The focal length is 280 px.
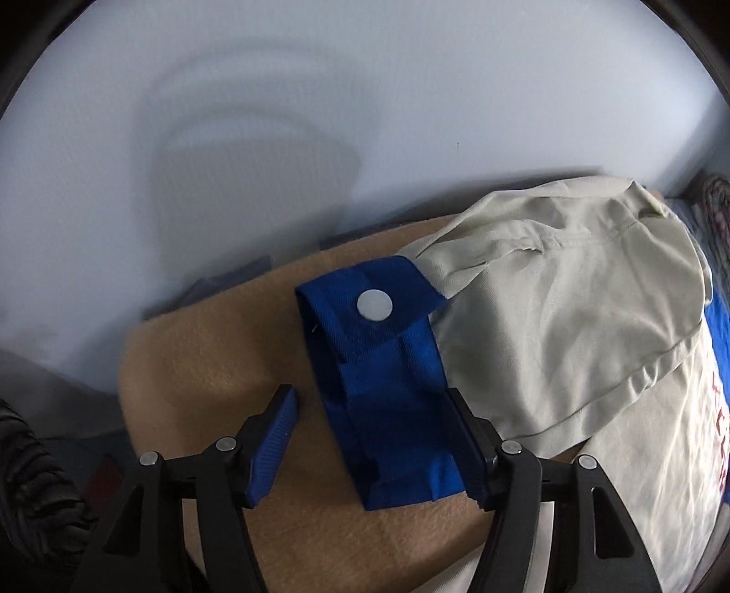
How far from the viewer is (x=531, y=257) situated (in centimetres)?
12.7

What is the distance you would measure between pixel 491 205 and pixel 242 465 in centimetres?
16.7

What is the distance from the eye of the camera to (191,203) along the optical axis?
10.7 cm

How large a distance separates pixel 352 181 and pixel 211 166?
73mm

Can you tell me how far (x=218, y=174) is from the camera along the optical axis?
4.03 inches

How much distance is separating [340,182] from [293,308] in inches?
2.75

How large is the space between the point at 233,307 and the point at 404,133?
11.9 cm

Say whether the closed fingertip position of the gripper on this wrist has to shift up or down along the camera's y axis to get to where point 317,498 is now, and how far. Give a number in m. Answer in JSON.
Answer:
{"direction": "down", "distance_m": 0.040}

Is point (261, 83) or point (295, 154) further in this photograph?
point (295, 154)

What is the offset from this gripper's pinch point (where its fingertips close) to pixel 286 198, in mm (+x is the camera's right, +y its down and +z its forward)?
(-41, -95, 1)

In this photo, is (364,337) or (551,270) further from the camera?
(551,270)

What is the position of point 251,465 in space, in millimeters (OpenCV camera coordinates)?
(-31, 41, 65)

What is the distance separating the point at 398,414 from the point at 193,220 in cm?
13.0

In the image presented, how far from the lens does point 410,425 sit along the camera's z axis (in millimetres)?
101

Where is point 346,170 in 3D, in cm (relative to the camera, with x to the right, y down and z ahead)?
(-0.9, -7.3, 13.0)

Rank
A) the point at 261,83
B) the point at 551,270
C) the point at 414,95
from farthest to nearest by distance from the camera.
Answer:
the point at 551,270, the point at 414,95, the point at 261,83

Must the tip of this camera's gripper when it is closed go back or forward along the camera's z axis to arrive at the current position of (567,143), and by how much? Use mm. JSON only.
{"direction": "forward", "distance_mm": 25}

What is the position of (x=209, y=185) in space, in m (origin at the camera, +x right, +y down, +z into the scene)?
(-0.071, -0.058, 0.104)

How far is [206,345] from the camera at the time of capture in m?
0.110

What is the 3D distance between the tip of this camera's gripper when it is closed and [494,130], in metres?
0.168

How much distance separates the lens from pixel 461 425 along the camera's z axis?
84 mm

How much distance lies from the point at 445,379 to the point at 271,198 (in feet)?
0.382

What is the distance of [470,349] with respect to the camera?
0.115 meters

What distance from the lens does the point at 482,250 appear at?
4.67 inches

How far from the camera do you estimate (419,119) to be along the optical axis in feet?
0.376

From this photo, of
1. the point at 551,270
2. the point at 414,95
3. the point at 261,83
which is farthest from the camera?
the point at 551,270
